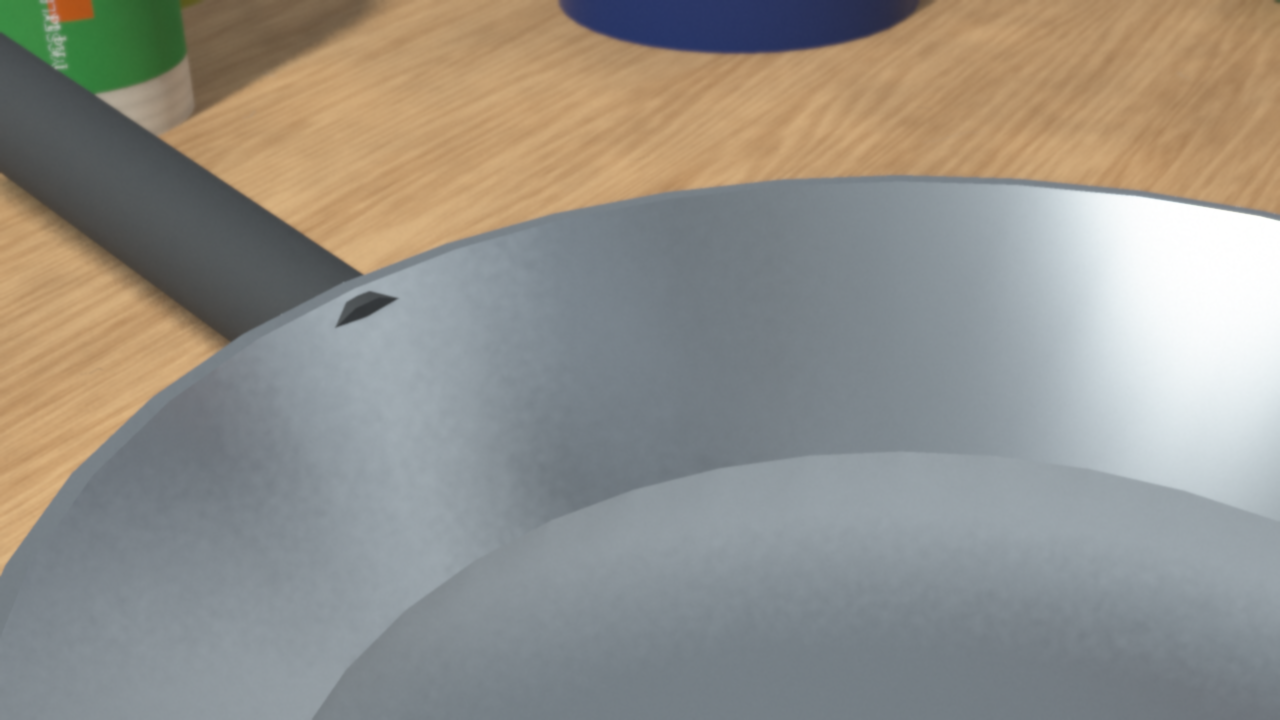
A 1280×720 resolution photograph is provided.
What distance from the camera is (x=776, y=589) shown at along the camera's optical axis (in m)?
0.284

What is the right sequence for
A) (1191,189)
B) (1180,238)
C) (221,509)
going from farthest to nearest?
(1191,189)
(1180,238)
(221,509)

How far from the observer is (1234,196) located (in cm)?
42.3

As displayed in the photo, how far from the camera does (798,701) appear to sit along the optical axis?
0.261 meters

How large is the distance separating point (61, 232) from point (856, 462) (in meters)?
0.202

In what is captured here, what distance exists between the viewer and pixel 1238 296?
306mm

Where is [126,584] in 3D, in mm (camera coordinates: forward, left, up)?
(237, 67, -29)

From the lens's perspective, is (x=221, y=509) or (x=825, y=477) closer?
(x=221, y=509)

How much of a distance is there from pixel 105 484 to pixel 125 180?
0.277ft

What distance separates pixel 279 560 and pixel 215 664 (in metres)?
0.023

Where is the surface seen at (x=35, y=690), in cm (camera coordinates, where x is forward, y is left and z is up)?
(21.0, 7.0, -3.8)

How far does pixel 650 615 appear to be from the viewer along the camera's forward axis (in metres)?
0.279

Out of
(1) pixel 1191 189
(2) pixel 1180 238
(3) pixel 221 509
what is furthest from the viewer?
(1) pixel 1191 189

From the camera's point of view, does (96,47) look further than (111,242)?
Yes

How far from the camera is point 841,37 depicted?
0.520 m

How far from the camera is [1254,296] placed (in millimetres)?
304

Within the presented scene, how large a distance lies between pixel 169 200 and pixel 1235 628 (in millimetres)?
184

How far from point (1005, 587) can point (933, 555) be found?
13 mm

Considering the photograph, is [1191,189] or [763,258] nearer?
[763,258]

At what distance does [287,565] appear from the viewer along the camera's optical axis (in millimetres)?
265

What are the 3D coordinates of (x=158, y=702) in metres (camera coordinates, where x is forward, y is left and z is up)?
(0.232, 0.061, -0.044)

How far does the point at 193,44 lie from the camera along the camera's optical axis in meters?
0.530

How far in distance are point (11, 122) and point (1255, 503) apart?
0.738 ft
